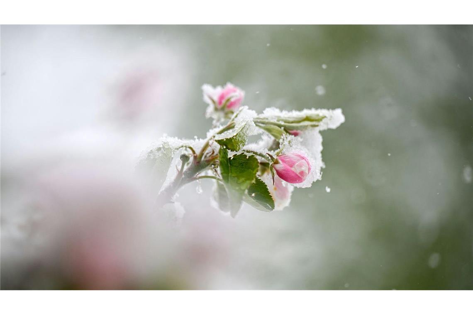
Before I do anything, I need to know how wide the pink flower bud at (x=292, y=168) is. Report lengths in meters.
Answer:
~0.011 meters
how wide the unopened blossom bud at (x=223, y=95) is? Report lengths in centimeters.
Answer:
~1.2 centimeters
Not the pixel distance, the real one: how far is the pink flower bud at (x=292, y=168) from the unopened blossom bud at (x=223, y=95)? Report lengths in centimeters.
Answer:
~7.3 centimeters
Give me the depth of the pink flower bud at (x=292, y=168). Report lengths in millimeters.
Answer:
~208 millimeters
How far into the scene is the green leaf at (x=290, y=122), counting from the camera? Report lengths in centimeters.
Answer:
~23.1 centimeters
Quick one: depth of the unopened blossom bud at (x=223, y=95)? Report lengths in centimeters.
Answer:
~26.7 centimeters
